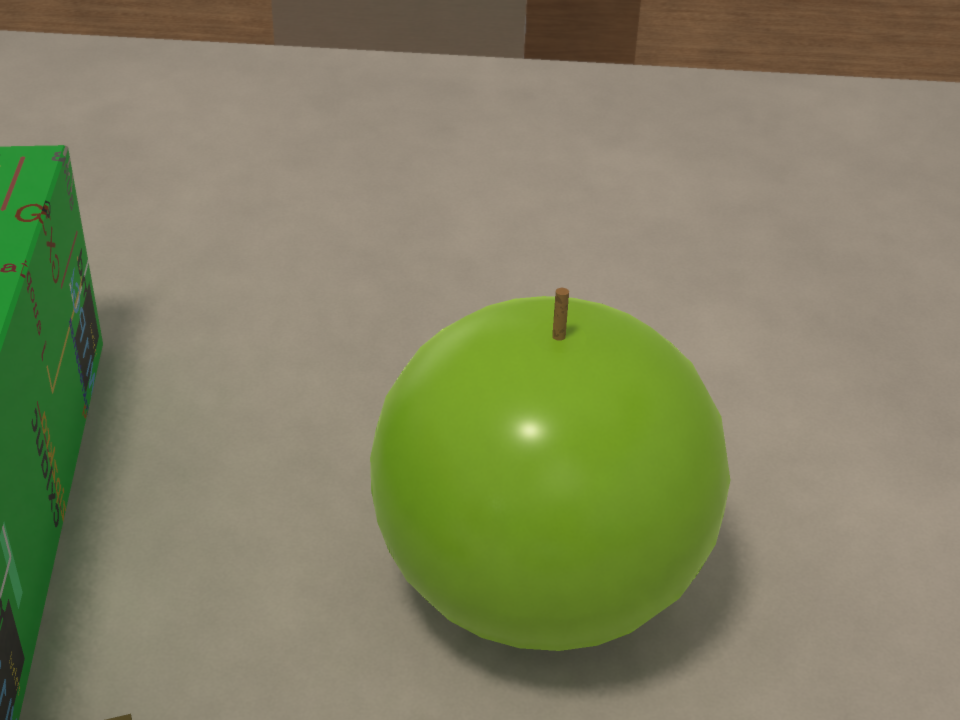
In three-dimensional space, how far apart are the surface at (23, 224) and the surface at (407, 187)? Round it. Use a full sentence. The 3D distance between the surface at (23, 224) and the surface at (407, 187) comes to 0.16 m.
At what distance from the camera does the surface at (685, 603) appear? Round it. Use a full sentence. The distance between the lens and the surface at (685, 603) is 0.28 m.
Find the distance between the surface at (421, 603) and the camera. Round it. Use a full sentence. Relative to the camera, the surface at (421, 603) sits at a depth of 0.28 m.
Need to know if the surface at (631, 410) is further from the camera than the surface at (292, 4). nope
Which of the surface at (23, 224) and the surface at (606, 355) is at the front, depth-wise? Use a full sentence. Out of the surface at (23, 224) and the surface at (606, 355), closest to the camera is the surface at (606, 355).
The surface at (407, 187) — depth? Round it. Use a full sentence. By my estimate, the surface at (407, 187) is 0.43 m from the camera.
